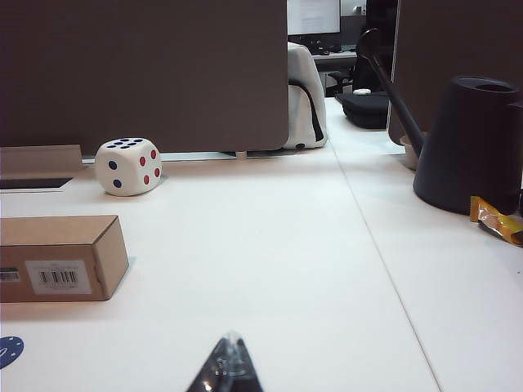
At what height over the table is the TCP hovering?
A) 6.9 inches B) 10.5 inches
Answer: A) 6.9 inches
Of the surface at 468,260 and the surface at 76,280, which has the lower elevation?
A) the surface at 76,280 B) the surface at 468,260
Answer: B) the surface at 468,260
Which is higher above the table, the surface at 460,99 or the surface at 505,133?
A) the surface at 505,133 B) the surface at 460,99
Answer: B) the surface at 460,99
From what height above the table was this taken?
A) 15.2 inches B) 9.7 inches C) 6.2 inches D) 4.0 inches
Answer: B) 9.7 inches
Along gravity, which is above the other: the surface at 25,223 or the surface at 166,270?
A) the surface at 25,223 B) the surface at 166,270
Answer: A) the surface at 25,223
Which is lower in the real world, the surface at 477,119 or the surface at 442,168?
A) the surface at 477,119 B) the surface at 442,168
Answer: B) the surface at 442,168
